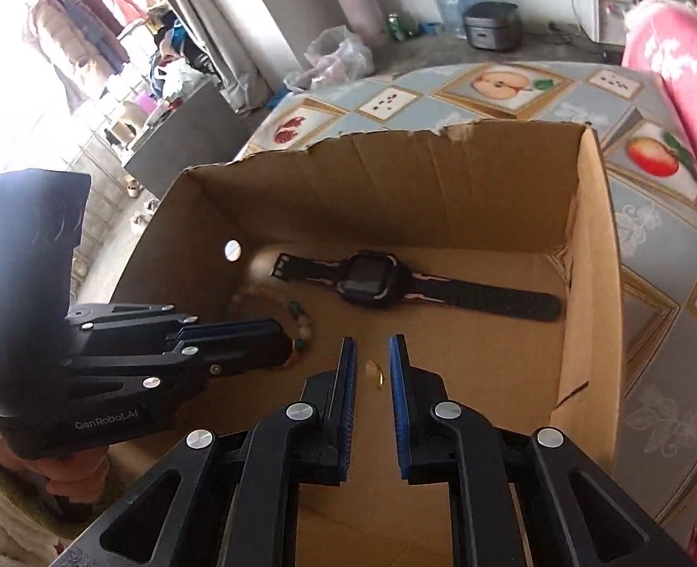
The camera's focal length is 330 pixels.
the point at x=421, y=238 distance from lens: 0.2 m
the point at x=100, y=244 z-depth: 1.9 m
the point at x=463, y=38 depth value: 1.2 m
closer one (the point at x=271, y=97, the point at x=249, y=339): the point at x=249, y=339
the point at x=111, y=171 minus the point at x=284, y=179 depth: 1.6 m
